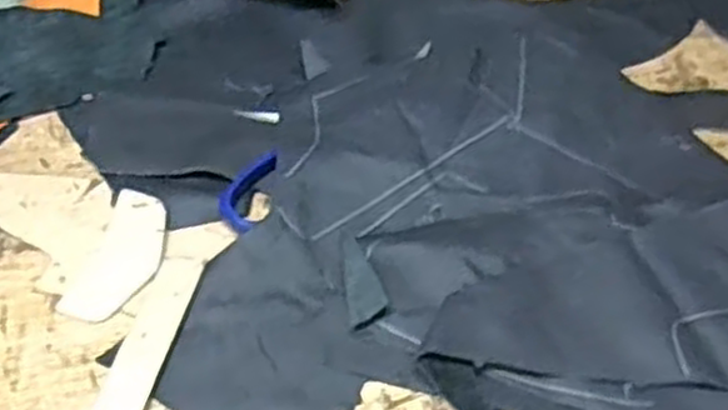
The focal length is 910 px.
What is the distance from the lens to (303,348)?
0.45 metres

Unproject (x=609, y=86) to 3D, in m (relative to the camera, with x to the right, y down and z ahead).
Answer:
(0.143, -0.069, 0.570)

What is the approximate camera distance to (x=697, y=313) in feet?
1.52

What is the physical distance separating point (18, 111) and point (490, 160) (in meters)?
0.30

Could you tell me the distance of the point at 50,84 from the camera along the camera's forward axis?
0.58 m

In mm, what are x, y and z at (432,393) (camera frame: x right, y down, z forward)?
(32, 91, 437)

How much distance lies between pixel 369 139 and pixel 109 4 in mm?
227

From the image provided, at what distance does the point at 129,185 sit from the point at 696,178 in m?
0.32

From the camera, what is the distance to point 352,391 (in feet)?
1.44

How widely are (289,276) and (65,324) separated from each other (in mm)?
121

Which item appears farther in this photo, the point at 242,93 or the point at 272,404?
the point at 242,93

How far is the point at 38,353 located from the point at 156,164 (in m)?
0.14

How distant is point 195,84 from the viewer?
572 millimetres

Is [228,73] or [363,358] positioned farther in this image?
[228,73]

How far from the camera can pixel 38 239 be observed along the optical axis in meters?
0.50

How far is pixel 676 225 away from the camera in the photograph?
498 millimetres

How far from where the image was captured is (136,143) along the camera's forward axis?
0.54m

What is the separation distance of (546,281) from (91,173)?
10.48 inches

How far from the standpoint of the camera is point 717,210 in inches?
19.82

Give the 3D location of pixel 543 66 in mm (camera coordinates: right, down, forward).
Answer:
(104, -81, 569)
